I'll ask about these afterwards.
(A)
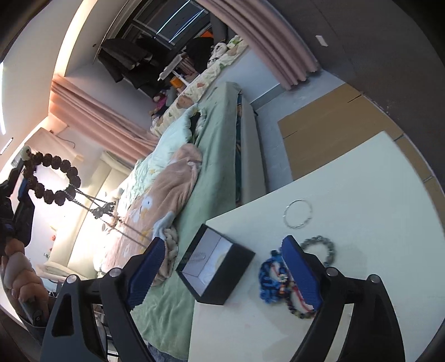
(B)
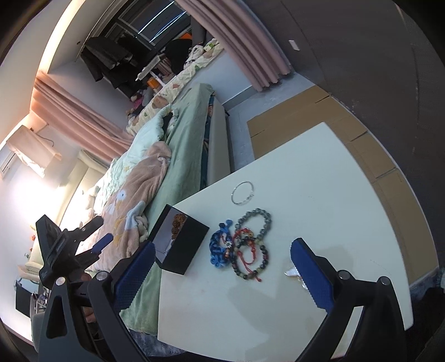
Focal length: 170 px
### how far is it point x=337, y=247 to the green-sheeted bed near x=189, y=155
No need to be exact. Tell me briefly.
It's about 0.6 m.

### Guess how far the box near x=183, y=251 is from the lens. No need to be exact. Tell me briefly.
0.3 m from the camera.

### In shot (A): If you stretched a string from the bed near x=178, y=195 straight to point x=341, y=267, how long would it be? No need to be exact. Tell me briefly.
Around 0.5 m.

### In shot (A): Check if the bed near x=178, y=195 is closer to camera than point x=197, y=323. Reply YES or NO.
NO.

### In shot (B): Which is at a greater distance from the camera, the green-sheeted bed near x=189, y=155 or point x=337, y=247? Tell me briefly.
It would be the green-sheeted bed near x=189, y=155.

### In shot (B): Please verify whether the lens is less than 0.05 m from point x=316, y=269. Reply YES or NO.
NO.

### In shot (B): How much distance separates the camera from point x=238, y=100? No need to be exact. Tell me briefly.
I'd say 1.6 m.

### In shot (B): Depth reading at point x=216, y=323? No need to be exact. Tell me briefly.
0.2 m.

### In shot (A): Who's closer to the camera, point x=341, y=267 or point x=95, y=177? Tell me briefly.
Point x=341, y=267 sits closer.

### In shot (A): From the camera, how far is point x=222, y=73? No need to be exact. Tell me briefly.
Maybe 1.3 m.

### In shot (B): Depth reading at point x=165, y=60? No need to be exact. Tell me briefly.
Looks like 1.8 m.

